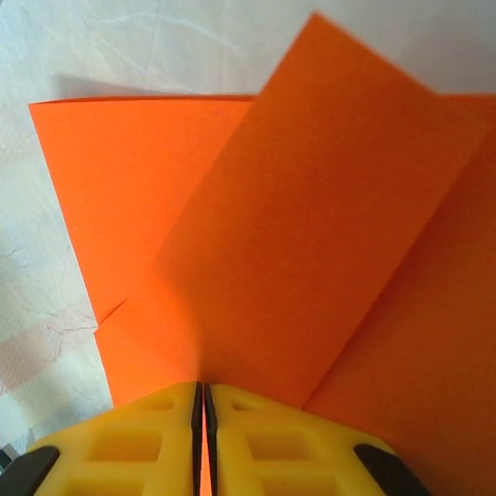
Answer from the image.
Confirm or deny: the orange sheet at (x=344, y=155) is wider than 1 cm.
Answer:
yes
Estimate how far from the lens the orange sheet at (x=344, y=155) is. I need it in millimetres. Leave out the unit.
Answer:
48
